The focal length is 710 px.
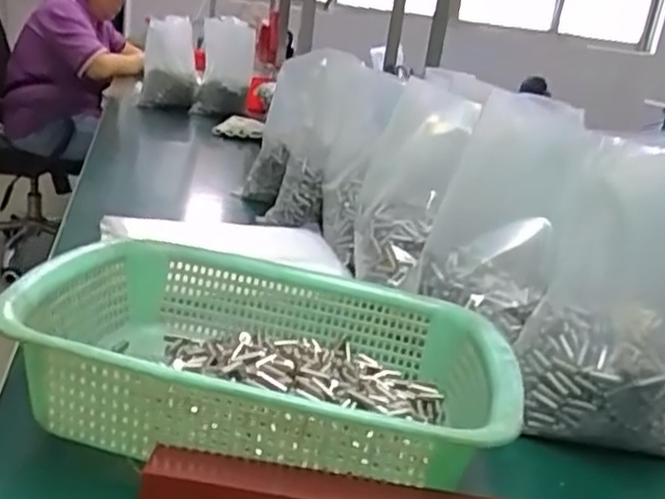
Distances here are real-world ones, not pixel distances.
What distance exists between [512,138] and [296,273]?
237mm

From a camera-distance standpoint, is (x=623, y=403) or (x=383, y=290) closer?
(x=623, y=403)

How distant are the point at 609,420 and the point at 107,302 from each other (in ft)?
1.184

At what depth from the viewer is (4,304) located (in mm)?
375

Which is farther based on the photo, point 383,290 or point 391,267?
point 391,267

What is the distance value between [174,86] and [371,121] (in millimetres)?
1055

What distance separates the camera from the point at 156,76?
1.780m

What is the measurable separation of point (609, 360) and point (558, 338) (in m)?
0.039

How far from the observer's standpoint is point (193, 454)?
368 millimetres

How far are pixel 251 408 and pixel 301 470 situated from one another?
1.67 inches

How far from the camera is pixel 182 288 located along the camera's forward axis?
1.867 ft

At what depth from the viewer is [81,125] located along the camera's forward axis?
7.943 feet

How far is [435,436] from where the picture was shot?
34.4 cm

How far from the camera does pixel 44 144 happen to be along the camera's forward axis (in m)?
2.551

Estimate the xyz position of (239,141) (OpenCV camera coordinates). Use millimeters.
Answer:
(-197, -228, 1522)

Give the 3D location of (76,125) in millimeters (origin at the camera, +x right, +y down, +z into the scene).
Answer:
(-869, -420, 2426)

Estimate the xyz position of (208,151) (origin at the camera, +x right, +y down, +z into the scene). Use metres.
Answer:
(-0.291, -0.229, 1.675)

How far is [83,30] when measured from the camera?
2.245 m

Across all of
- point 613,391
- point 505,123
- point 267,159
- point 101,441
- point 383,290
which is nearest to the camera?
point 101,441

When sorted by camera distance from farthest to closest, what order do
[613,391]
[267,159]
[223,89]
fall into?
[223,89] > [267,159] > [613,391]

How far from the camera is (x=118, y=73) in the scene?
2.335 m

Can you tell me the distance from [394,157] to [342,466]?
490 millimetres

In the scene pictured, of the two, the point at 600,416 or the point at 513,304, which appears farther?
the point at 513,304
